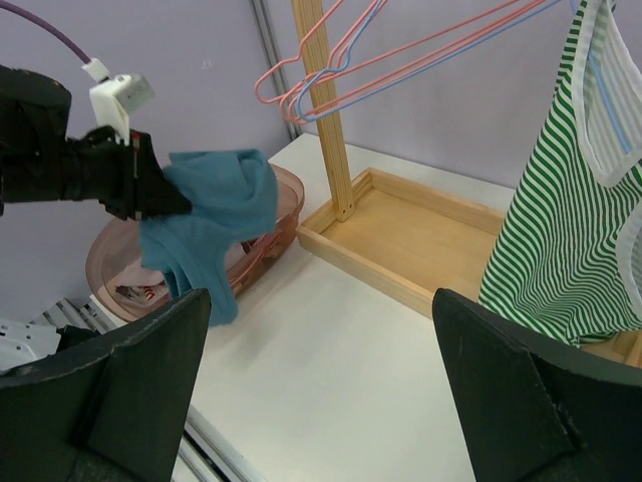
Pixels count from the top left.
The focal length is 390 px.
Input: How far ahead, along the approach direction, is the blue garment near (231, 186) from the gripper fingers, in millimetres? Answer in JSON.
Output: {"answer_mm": 314}
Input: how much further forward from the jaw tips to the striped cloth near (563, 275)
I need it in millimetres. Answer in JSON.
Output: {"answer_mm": 170}
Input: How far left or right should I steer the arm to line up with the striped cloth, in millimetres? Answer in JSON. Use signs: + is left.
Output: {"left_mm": -266}
